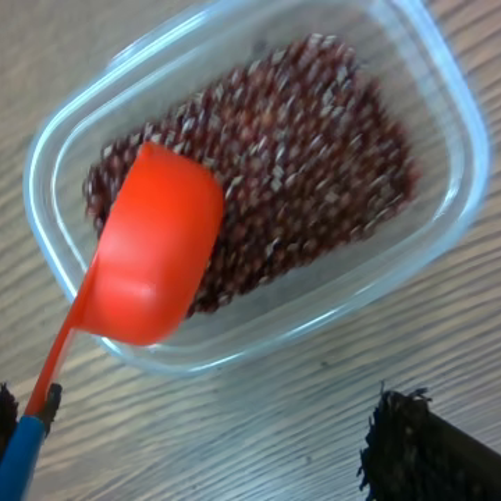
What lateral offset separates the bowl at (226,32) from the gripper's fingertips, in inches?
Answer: The lateral shift required before the jaws line up with the bowl at (226,32) is 0.4 inches to the right.
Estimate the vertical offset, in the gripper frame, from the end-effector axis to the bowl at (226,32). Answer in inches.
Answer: The TCP, moving up or down in gripper coordinates to center on the bowl at (226,32), needs to go 2.9 inches up.
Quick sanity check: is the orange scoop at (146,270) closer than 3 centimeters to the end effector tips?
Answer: No.
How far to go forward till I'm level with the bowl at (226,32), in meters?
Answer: The forward offset of the bowl at (226,32) from the gripper's fingertips along the tool axis is 0.108 meters.
